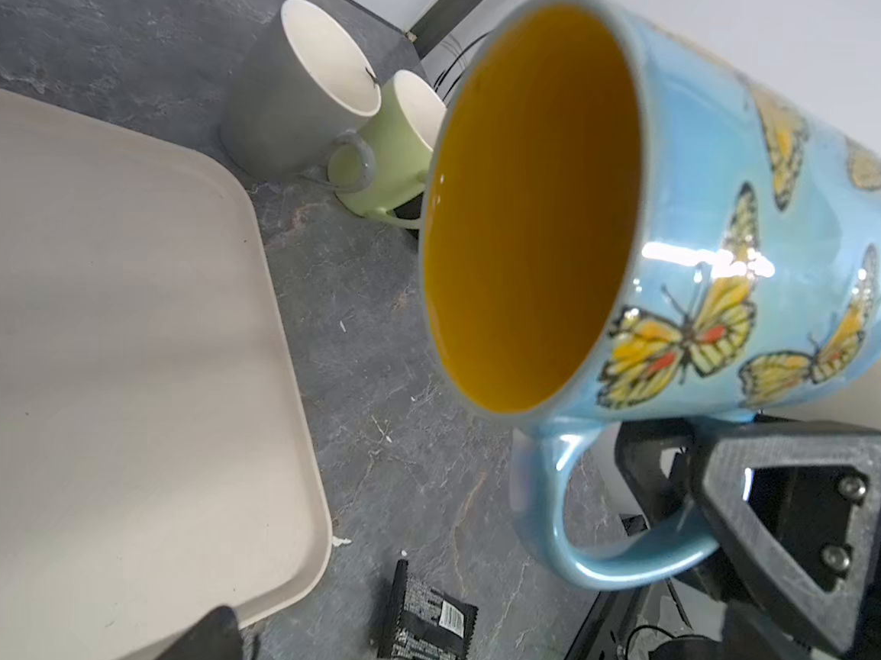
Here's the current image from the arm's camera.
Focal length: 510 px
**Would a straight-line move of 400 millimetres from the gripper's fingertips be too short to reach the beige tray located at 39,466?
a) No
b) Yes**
a

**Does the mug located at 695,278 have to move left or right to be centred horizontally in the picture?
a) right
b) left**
b

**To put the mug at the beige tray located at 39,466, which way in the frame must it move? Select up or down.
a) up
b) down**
b

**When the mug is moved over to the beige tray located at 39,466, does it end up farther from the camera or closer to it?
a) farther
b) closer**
a

